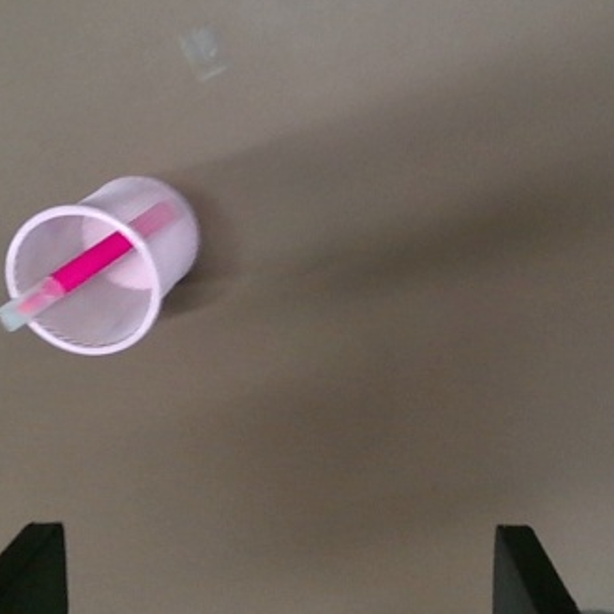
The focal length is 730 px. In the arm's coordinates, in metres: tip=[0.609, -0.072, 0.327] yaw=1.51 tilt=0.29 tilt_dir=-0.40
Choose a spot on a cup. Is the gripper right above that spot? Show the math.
Cup: pixel (122, 300)
Going straight down, the gripper lands at: (363, 179)
Gap right in the picture ≈ -0.162 m
Gap up in the picture ≈ -0.076 m
Picture right, in the arm's axes = (cos(yaw), sin(yaw)) = (cos(1.51), sin(1.51)) = (0.061, 0.998)
Picture up, in the arm's axes = (-sin(yaw), cos(yaw)) = (-0.998, 0.061)
Move = gap right × picture right + gap up × picture up = -0.162 × (0.061, 0.998) + (-0.076) × (-0.998, 0.061) = (0.066, -0.166) m
Goal = tip + move = (0.609, -0.072) + (0.066, -0.166) = (0.675, -0.238) m
Length of the move = √(0.066² + (-0.166)²) = 0.179 m
Lined up (within 0.02 m)? 0.179 ≥ 0.02, so no
